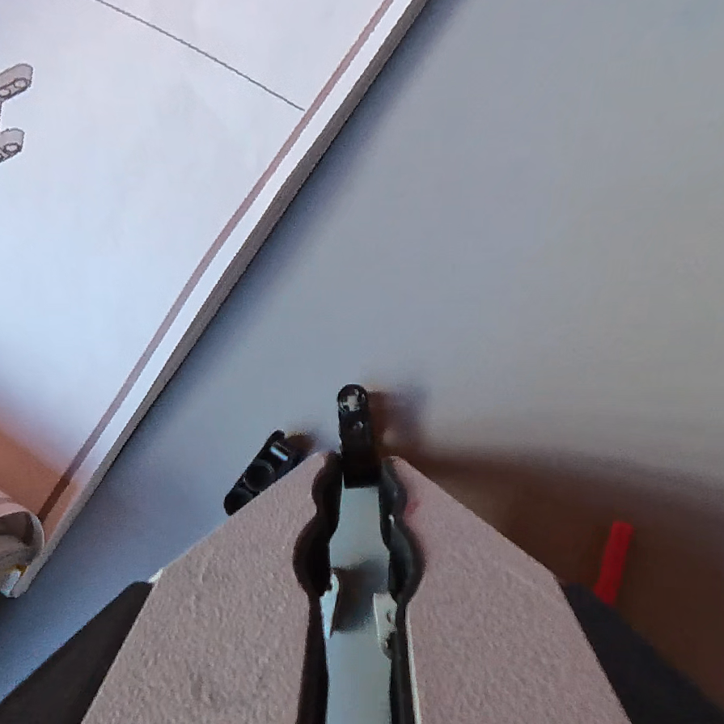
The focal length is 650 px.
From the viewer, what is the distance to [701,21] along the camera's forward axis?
7.30 inches

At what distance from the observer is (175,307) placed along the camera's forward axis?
0.548 ft

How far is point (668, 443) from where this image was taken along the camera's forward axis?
0.487 ft

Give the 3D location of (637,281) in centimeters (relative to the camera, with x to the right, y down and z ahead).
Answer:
(6.5, -1.6, 16.3)

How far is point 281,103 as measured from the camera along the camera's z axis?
0.607 feet

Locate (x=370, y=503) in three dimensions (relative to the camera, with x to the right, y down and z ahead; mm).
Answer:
(2, 35, 151)

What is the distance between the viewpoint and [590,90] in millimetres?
182

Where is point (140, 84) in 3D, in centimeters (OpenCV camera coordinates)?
(-5.7, -6.7, 19.2)

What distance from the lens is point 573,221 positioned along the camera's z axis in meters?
0.171

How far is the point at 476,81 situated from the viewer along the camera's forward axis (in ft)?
0.614

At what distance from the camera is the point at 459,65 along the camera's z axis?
0.189m

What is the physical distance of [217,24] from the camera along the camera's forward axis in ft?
0.644
